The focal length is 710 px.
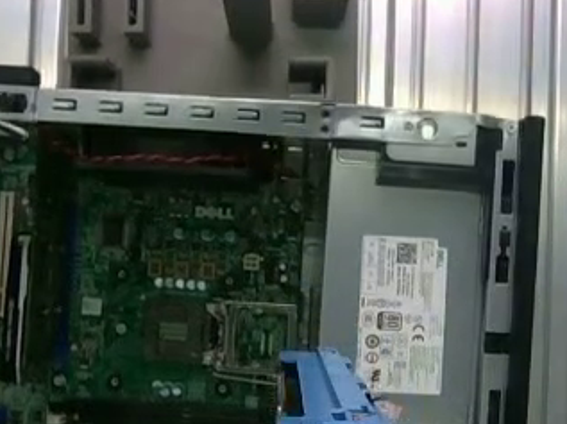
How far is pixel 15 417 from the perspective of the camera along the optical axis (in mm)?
482

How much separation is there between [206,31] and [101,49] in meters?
0.076

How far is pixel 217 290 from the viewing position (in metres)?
0.490

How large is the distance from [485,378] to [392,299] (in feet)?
0.192

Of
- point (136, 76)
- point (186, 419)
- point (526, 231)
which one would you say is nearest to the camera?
point (526, 231)

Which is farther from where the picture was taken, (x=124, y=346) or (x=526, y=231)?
(x=124, y=346)

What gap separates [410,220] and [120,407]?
0.252 meters

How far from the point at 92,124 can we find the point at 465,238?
7.49 inches

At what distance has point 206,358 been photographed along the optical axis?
0.486m

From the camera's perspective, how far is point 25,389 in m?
0.485

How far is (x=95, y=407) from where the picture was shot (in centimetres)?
48.0

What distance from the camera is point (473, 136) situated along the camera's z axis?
13.50 inches

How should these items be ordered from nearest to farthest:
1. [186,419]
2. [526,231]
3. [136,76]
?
[526,231]
[186,419]
[136,76]

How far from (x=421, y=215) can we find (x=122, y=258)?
22.9 cm

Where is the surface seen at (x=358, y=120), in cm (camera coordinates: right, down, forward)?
(3.6, -4.3, 34.4)

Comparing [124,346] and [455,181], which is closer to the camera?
[455,181]

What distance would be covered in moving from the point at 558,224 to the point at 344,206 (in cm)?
23.5

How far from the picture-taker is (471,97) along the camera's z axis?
0.523m

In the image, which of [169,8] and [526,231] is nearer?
[526,231]

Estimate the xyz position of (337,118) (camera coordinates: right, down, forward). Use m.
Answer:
(0.026, -0.044, 0.344)

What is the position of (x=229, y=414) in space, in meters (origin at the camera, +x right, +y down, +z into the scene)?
(-0.037, 0.139, 0.481)

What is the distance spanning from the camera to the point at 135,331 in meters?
0.488

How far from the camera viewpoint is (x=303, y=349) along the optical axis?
481 mm
